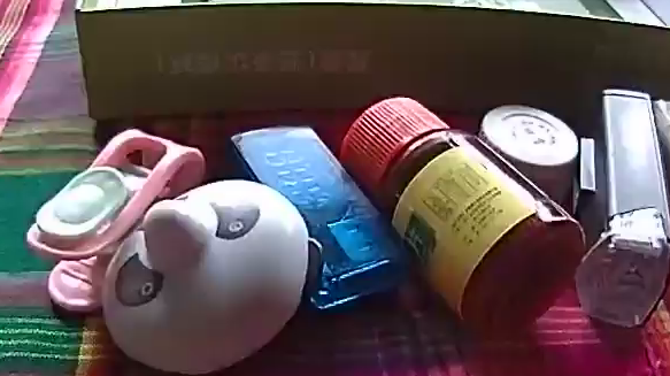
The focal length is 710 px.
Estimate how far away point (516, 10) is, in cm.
18.3
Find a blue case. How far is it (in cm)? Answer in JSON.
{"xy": [361, 255], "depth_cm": 14.5}
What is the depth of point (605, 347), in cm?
14.8
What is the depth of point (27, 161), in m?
0.192
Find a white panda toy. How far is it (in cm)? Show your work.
Position in the image: (214, 271)
Edges: (142, 362), (276, 191)
Size in pixels = sqrt((276 - 142)**2 + (362 - 191)**2) = 217 px
True size ~ 4.4 cm
Depth = focal length * true size / size in pixels = 710 * 4.4 / 217 = 14.4 cm
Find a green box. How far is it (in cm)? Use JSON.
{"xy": [507, 22], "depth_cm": 18.6}
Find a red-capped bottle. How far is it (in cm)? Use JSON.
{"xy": [488, 240], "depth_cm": 13.2}
